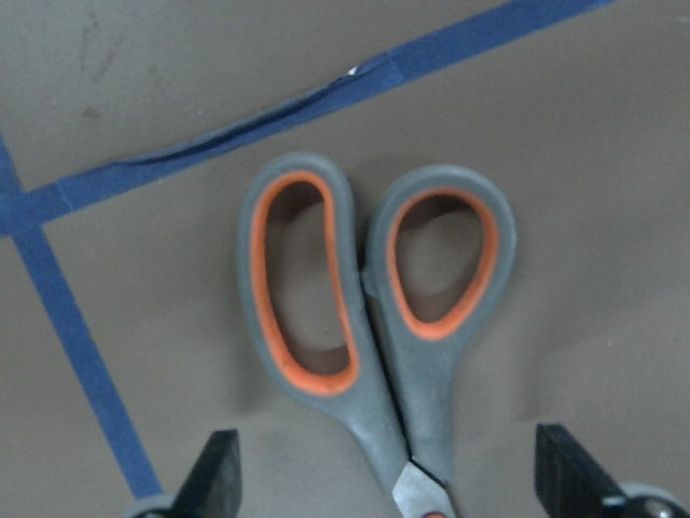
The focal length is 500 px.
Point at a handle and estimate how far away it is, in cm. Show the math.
Location: (353, 394)
Opposite edges: (253, 340), (366, 316)
Apparent size = √((366 − 253)² + (340 − 316)²) = 116 px
True size ≈ 3.5 cm
Distance from the camera = focal length × true size / apparent size = 500 × 3.5 / 116 = 15.1 cm
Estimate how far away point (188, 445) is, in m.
0.159
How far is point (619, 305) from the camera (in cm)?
14.9
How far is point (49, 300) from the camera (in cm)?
15.2
